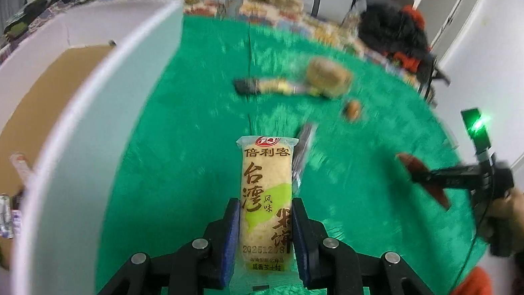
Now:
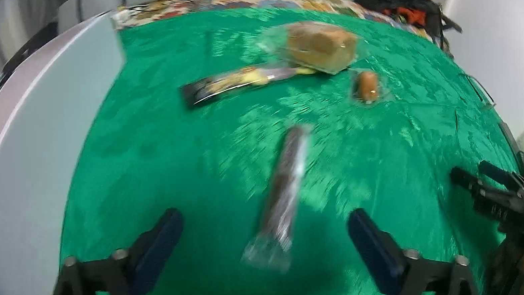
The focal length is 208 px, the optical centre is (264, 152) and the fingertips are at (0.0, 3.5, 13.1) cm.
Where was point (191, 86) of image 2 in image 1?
[244, 81]
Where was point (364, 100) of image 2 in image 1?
[349, 118]
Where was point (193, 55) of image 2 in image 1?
[237, 57]
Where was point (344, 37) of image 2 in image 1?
[346, 76]
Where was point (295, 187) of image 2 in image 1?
[306, 154]
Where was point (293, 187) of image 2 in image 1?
[305, 153]
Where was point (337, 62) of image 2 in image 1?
[337, 91]
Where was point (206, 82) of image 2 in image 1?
[255, 82]
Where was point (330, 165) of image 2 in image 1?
[323, 149]
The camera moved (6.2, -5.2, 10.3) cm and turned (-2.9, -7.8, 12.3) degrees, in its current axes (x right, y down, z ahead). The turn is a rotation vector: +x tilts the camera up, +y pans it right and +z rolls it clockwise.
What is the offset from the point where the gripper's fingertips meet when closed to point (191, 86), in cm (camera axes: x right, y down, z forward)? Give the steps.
Same point in image 1: (244, 81)
Lens distortion: small
With the camera's turn undone = (244, 81) rotated by (2.9, 7.8, -12.3) degrees = (256, 73)
Shift in x = 256 - 191 = 65 px
Pixels from centre = 256 - 264 = -8 px
Depth = (focal length * move right - pixels from centre * move ahead) / shift = (208 * 6.2 - (-8) * 10.3) / 65 = (1289.6 - (-82.4)) / 65 = 1372 / 65 = 21.1 cm
Right of the camera: about -8.1 cm
Down from the camera: about -7.2 cm
Offset = (right, down, depth) - fingertips = (-8.1, -7.2, 21.1) - (0.0, 3.5, 13.1) = (-8.1, -10.7, 8.0) cm
Between the fingers? no
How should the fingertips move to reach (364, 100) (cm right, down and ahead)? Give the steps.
Same point in image 1: (349, 118)
Lens distortion: large, but it has little effect on this depth
With the camera's turn undone = (349, 118) rotated by (2.9, 7.8, -12.3) degrees = (374, 83)
Shift in y = 83 - 100 = -17 px
Pixels from centre = 83 - 152 = -69 px
Depth = (focal length * move down - pixels from centre * move ahead) / shift = (208 * (-5.2) - (-69) * 10.3) / (-17) = (-1081.6 - (-710.7)) / (-17) = -370.9 / (-17) = 21.8 cm
Right of the camera: about 11.8 cm
Down from the camera: about -6.0 cm
Offset = (right, down, depth) - fingertips = (11.8, -6.0, 21.8) - (0.0, 3.5, 13.1) = (11.8, -9.5, 8.7) cm
Between the fingers? no
